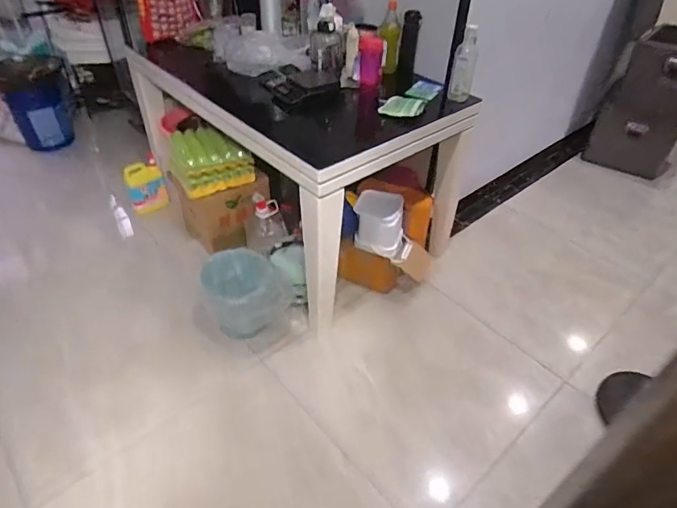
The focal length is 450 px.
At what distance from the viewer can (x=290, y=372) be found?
1.60m

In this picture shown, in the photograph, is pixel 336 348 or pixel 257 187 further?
pixel 257 187

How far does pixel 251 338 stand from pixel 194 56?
53.10 inches

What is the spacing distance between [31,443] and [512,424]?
1.60m

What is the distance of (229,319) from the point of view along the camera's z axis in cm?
165.7

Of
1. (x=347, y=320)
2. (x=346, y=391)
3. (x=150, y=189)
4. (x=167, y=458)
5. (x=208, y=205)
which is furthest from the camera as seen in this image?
(x=150, y=189)

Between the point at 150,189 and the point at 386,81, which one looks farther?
the point at 150,189

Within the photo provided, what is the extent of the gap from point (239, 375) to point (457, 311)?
0.88 meters

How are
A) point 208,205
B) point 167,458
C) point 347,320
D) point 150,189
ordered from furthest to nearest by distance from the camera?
point 150,189
point 208,205
point 347,320
point 167,458

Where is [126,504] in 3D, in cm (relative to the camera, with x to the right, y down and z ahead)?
(-58.3, 68.7, 124.0)

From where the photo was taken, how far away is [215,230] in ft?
6.68

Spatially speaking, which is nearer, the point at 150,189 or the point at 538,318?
the point at 538,318

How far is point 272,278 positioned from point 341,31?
3.228 ft

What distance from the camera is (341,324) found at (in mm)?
1789

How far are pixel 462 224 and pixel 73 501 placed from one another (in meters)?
1.96

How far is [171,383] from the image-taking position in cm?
151.1

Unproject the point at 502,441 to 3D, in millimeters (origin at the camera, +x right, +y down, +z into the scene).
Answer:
(538, 614, 1480)

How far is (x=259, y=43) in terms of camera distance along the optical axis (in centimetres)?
172.5

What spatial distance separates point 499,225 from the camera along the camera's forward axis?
7.568ft

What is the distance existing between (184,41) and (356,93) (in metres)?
0.91

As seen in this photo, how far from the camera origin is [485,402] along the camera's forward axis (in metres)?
1.58

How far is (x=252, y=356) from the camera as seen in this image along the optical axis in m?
1.62

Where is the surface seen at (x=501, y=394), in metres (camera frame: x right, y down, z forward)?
(0.578, 0.498, 1.598)
